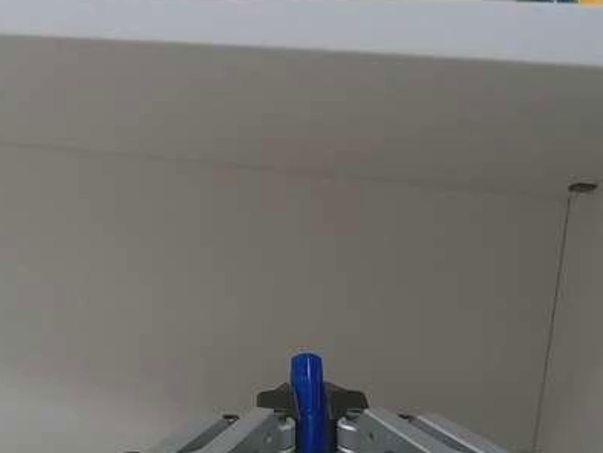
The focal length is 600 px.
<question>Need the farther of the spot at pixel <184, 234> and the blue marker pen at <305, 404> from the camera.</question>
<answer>the spot at pixel <184, 234></answer>
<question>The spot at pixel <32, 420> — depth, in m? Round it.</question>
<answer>approximately 0.45 m</answer>
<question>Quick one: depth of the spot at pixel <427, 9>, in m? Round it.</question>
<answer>approximately 0.17 m</answer>
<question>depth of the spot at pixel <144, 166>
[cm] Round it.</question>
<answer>approximately 44 cm</answer>
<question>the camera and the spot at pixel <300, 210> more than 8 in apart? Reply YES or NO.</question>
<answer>YES</answer>
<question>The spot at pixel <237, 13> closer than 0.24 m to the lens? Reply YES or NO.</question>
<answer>YES</answer>
